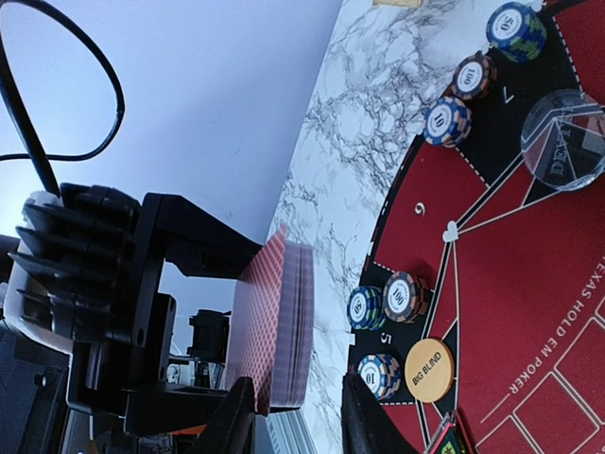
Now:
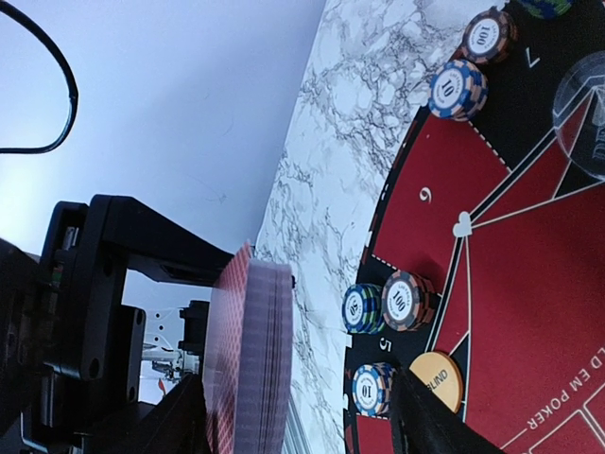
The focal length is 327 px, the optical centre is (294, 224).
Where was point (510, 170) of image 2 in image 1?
[489, 186]
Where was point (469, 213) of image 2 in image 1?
[455, 222]
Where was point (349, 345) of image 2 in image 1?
[352, 343]
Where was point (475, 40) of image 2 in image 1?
[463, 80]
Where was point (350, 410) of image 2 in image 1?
hidden
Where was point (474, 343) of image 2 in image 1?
[462, 328]
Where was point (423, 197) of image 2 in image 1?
[417, 210]
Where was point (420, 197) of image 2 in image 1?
[415, 210]
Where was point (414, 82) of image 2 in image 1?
[411, 114]
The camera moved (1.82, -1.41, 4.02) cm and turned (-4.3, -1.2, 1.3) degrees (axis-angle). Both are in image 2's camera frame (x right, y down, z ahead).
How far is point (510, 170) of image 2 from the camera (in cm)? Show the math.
In image 1: (489, 186)
Lens distortion: too large to triangulate
Depth by eye ~ 15.1 cm
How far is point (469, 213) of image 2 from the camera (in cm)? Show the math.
In image 1: (455, 222)
Lens distortion: too large to triangulate
Depth by eye ~ 17.7 cm
